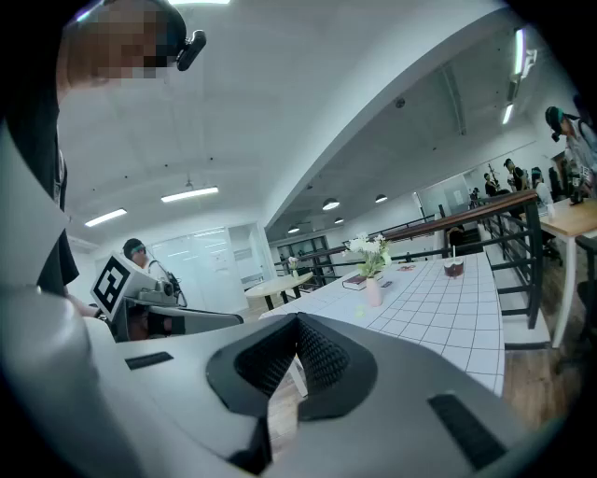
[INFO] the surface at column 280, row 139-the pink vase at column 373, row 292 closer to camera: the pink vase at column 373, row 292
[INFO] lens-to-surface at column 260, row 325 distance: 8 cm
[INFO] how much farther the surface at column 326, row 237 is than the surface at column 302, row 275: 413 cm
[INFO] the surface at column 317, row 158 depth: 164 cm
